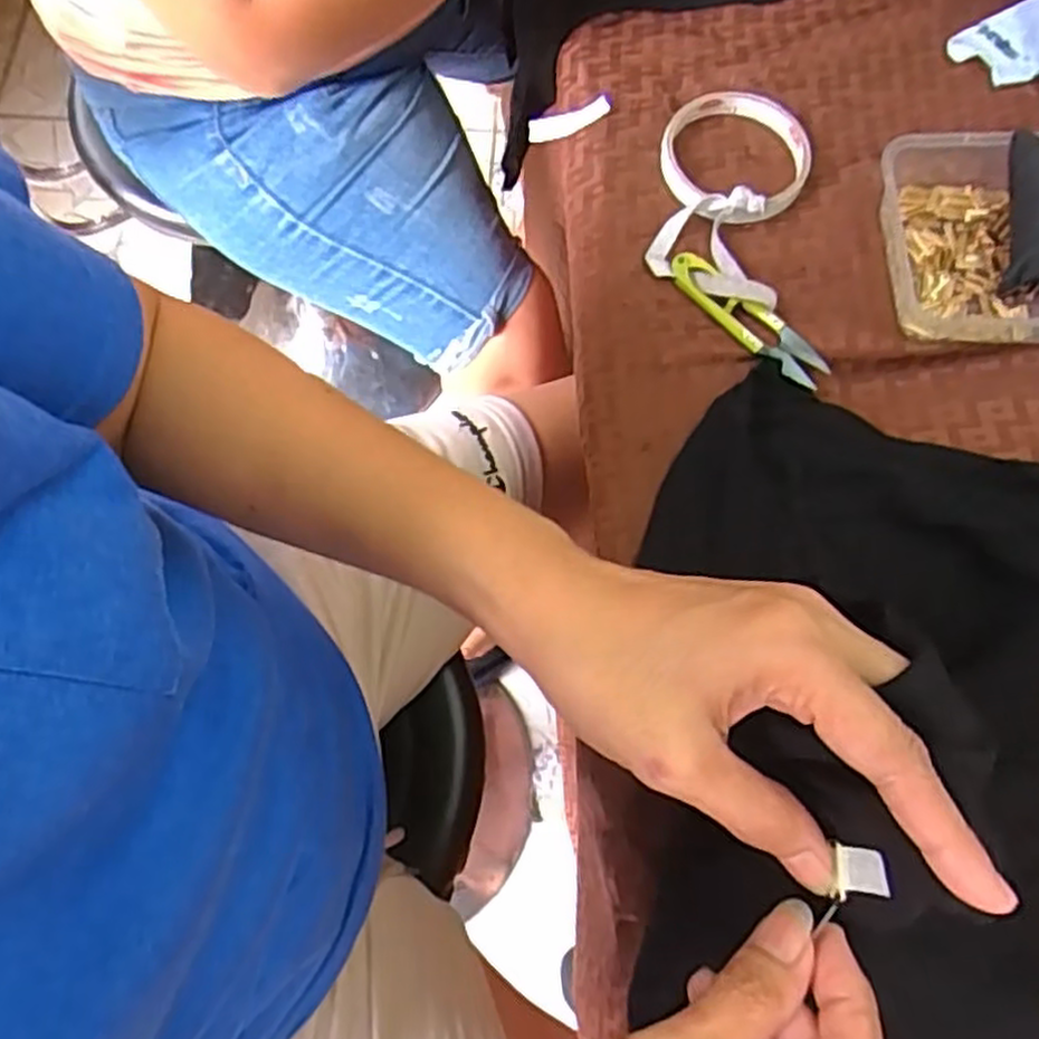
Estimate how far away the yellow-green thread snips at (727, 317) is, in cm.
43.9
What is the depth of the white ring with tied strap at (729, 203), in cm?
46.0
